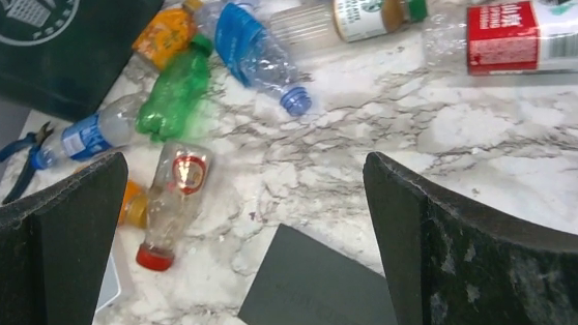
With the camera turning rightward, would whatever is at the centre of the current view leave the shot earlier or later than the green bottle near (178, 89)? later
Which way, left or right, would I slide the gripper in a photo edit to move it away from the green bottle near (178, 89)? right
